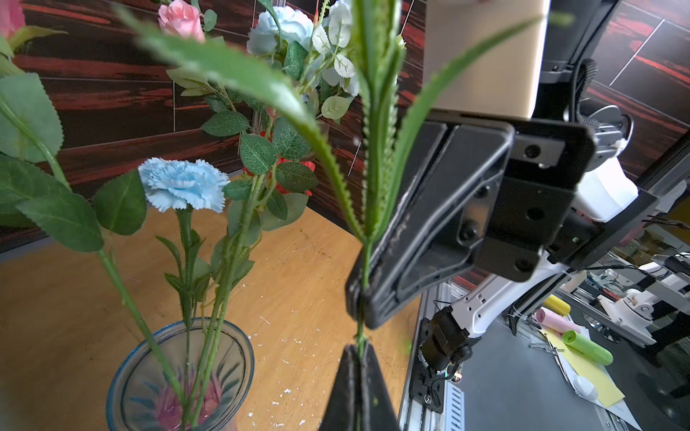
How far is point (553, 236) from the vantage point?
0.110 m

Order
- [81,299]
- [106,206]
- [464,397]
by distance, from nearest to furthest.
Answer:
[106,206] < [81,299] < [464,397]

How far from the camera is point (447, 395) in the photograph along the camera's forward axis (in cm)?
51.2

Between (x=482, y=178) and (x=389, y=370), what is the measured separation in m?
0.517

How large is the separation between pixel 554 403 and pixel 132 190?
904mm

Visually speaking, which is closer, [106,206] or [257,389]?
[106,206]

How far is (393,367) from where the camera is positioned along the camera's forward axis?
511 mm

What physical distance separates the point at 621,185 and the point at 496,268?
0.288 m

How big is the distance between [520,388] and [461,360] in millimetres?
277

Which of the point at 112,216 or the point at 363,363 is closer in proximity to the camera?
the point at 363,363

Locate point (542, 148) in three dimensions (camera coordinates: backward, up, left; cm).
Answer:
(-10.0, 2.7, -7.8)

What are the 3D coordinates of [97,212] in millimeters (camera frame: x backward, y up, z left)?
(-166, 4, 176)

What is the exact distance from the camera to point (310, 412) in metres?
0.399

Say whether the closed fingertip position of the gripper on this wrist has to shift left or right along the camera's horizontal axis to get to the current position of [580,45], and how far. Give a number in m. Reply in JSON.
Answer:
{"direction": "right", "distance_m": 0.126}

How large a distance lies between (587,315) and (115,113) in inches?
59.20

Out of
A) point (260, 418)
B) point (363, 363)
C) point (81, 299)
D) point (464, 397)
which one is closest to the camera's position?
point (363, 363)

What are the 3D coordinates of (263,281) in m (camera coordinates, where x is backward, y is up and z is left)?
(-0.547, -0.135, 0.203)

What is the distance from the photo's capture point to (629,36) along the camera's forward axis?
0.470 metres

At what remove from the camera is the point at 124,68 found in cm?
43.6

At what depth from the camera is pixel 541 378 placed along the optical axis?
0.647 meters

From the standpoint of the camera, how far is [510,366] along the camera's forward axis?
0.634m

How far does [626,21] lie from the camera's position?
46.5cm

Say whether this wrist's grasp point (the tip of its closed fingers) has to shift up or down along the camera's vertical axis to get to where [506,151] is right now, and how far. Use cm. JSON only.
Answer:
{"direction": "up", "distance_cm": 7.5}

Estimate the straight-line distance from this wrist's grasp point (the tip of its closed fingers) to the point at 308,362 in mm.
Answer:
423

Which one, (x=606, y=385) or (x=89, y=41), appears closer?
(x=89, y=41)

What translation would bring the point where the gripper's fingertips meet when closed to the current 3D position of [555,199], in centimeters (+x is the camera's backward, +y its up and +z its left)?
(-0.7, 5.8, -8.5)

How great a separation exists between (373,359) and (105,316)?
0.518 meters
